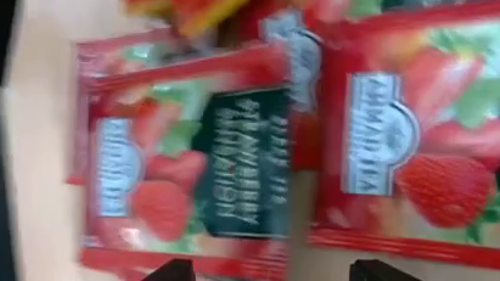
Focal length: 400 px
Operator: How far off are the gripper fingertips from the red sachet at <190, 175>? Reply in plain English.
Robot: Estimated at 39 millimetres.
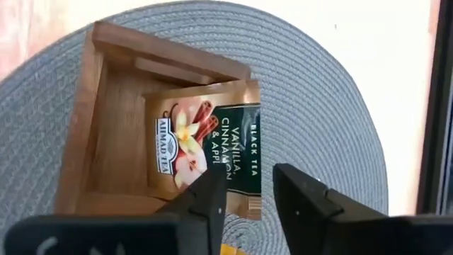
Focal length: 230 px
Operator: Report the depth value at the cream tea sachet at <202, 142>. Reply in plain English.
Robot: Close to 114 millimetres.
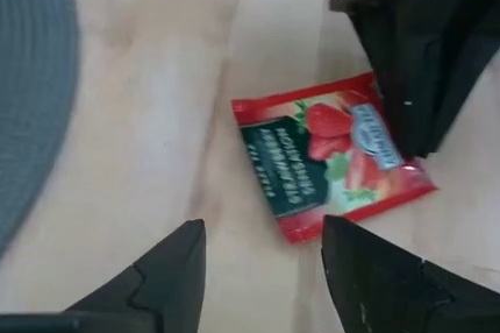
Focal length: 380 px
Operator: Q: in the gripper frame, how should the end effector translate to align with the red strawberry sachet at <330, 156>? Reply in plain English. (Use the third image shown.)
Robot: The offset is 35 millimetres to the right and 2 millimetres up.
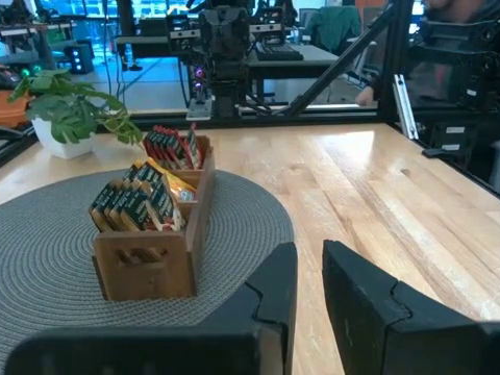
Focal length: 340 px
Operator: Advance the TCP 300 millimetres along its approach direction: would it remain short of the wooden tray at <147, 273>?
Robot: nope
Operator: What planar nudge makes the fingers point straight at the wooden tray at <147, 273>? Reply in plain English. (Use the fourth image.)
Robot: The move is 116 millimetres to the left and 104 millimetres down.
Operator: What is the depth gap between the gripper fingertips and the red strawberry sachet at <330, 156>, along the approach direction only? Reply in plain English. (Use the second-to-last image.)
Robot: About 57 millimetres, forward only.
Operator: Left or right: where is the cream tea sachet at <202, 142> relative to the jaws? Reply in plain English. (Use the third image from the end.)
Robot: Easy: left.
